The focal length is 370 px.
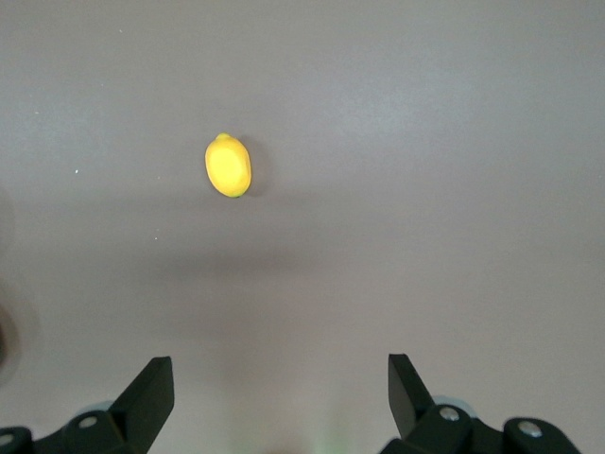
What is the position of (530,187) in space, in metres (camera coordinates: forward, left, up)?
(0.542, -0.337, 0.061)

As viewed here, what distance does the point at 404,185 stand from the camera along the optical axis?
55.1 centimetres

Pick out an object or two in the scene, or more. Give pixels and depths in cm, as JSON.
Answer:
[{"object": "lemon", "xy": [229, 165], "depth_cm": 50.2}]

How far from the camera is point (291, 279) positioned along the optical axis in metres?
0.593

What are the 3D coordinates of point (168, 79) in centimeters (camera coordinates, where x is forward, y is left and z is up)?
(53.3, 20.0, 21.8)

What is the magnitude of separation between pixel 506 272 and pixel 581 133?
22.7 cm

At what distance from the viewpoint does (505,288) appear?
57.8cm

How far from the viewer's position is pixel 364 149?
1.778 ft

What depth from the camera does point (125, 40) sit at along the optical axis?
524 millimetres

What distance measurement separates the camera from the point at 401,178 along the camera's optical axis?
0.548 m

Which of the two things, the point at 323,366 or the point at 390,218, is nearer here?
the point at 390,218

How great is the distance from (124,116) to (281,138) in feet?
0.787

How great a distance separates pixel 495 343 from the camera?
0.599m

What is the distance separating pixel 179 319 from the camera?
61.8cm

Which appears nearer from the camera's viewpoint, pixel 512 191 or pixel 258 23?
pixel 258 23

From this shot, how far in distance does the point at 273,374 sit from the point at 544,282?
467 mm

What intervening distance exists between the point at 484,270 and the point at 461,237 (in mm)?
67

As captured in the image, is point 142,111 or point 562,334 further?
point 562,334
